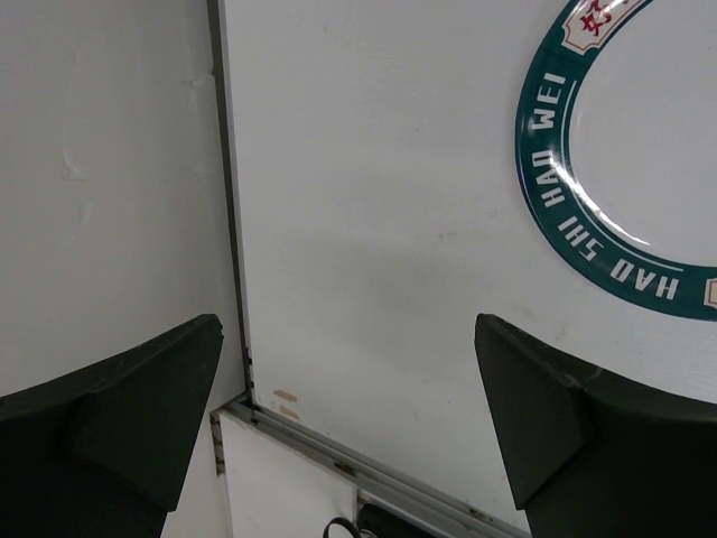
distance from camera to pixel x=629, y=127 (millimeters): 217
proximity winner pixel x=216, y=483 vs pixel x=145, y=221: pixel x=145, y=221
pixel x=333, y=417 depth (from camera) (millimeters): 403
